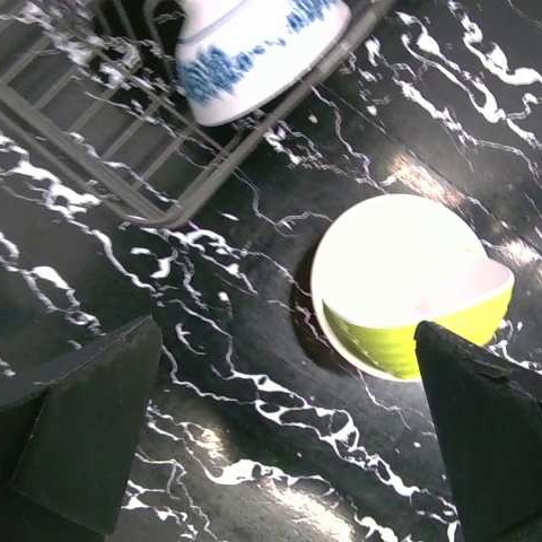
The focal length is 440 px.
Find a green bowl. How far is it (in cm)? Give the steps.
Location: (395, 271)
Opposite edges: (339, 352), (467, 226)
Apparent size = √((467 − 339)² + (352 − 226)²) = 180 px
Physical size ≈ 11.7 cm
Depth = focal length × physical size / apparent size = 440 × 11.7 / 180 = 28.6 cm
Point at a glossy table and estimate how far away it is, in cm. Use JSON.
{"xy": [418, 181], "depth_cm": 34.6}
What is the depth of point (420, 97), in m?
0.357
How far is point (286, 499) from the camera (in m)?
0.301
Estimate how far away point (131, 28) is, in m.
0.340
